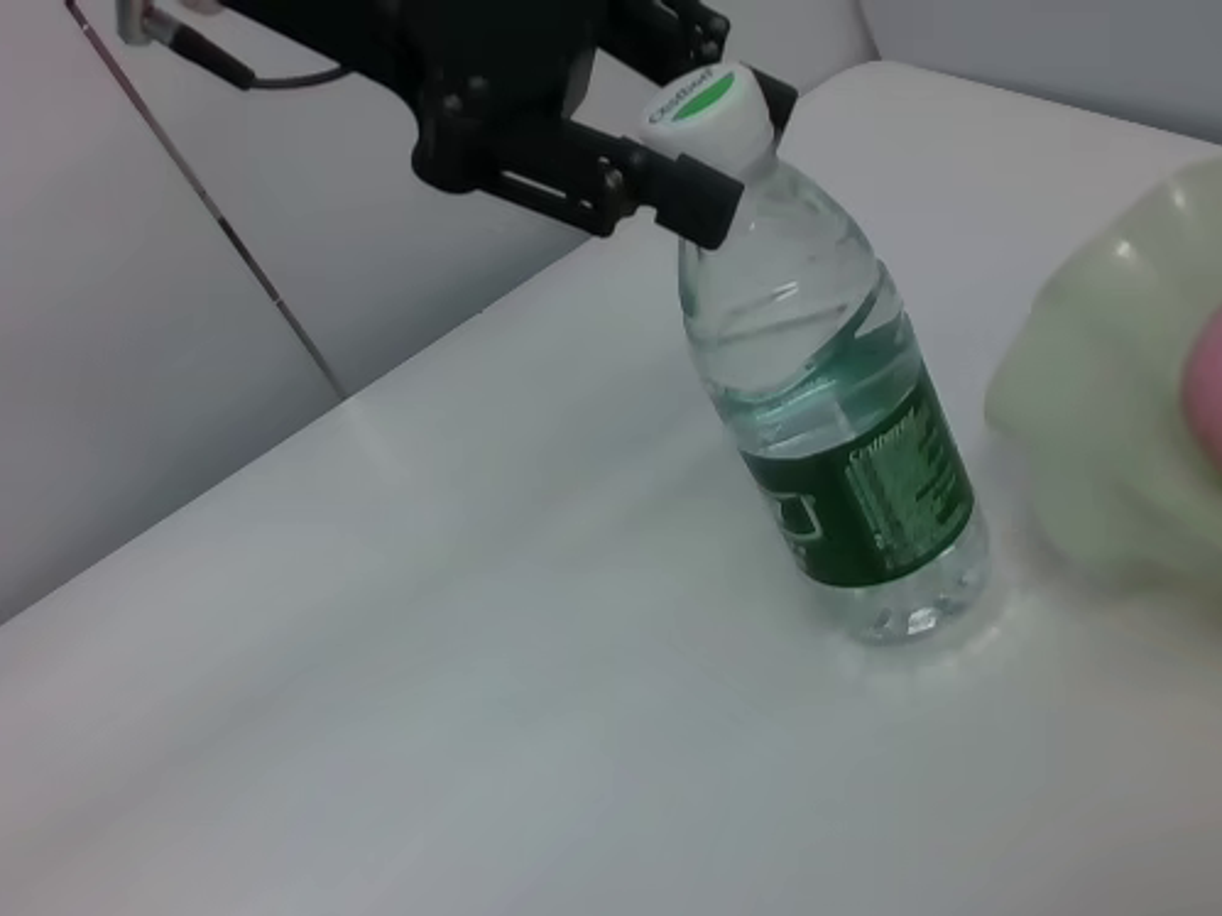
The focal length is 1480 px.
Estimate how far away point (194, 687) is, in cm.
64.8
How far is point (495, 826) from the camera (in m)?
0.496
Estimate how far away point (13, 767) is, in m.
0.665
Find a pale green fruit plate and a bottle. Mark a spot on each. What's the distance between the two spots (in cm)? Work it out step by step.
Pale green fruit plate: pixel (1125, 495), depth ~ 44.0 cm
Bottle: pixel (811, 366), depth ~ 40.0 cm
Gap across the image ~ 10.2 cm
Depth gap = 44.0 - 40.0 = 4.0 cm
Straight-line distance = sqrt(gap across the image**2 + depth gap**2) = sqrt(10.2**2 + 4.0**2) = 11.0 cm
